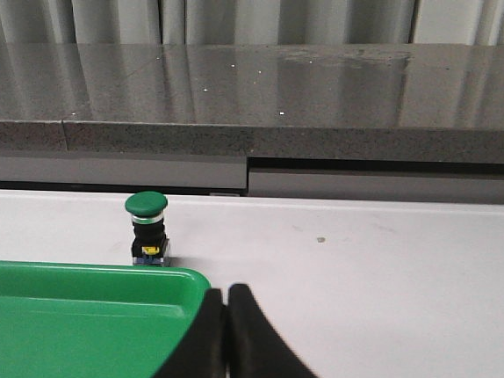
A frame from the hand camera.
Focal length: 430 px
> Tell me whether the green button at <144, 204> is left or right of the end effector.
For the green button at <144, 204>, it's left.
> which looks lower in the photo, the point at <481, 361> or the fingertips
The point at <481, 361> is lower in the photo.
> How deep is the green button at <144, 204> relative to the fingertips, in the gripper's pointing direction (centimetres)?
About 26 cm along the axis.
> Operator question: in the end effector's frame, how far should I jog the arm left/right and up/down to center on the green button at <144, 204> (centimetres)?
It's 7 cm to the left and 7 cm down in the gripper's frame.
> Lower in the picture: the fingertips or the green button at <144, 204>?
The fingertips are lower in the picture.
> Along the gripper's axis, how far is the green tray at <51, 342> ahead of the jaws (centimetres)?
18 cm forward.
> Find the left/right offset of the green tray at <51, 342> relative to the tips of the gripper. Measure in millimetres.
Best guess: 139 mm to the left.
